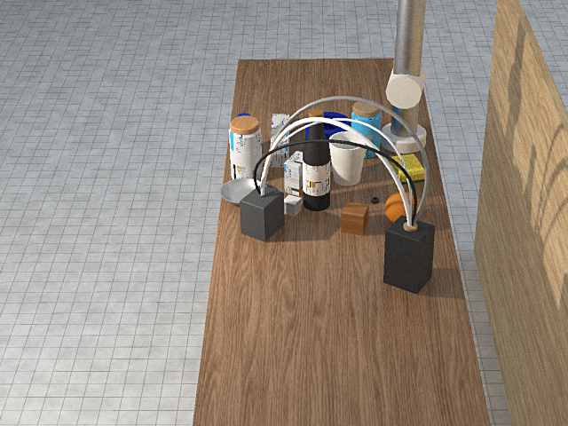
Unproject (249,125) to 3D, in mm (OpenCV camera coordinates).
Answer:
(-76, -195, 2418)

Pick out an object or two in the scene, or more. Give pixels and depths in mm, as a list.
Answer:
- sponge (412, 168): 2483 mm
- box (294, 174): 2412 mm

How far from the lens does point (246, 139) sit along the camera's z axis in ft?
7.921

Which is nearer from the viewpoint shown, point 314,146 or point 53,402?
point 314,146

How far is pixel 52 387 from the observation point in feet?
9.554

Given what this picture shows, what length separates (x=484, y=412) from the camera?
184.9 centimetres

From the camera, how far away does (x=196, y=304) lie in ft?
10.504

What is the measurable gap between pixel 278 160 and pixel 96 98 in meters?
1.981

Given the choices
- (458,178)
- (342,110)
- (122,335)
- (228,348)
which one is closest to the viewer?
(228,348)

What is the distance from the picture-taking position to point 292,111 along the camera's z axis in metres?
2.780

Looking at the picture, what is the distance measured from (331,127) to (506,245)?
1.882 feet

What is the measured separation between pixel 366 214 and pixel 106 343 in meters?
1.079

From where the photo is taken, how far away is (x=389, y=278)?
2.145m

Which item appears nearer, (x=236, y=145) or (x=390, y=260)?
(x=390, y=260)

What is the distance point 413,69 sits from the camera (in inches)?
97.96

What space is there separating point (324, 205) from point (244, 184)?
20.3cm

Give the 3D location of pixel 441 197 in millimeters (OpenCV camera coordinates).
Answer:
(353, -35, 2422)

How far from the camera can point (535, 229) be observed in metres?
2.460
